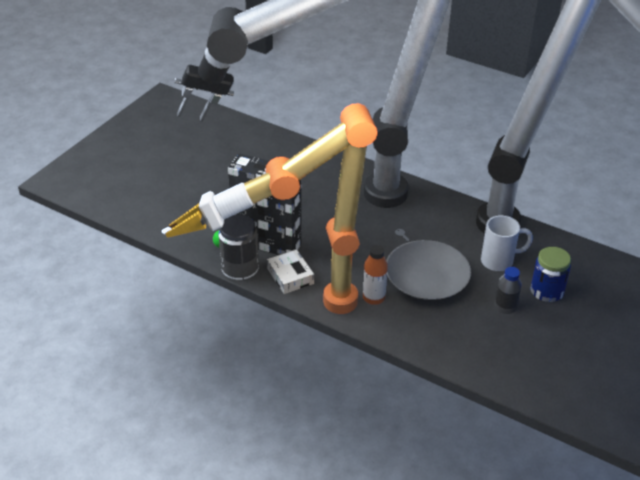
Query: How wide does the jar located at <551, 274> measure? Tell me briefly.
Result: From the image, the width of the jar located at <551, 274> is estimated at 0.2ft.
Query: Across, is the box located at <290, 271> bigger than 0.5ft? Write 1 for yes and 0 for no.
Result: 0
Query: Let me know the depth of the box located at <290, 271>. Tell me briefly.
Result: The depth of the box located at <290, 271> is 6.8ft.
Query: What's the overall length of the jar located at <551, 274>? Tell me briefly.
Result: The estimated length of the jar located at <551, 274> is 0.4ft.
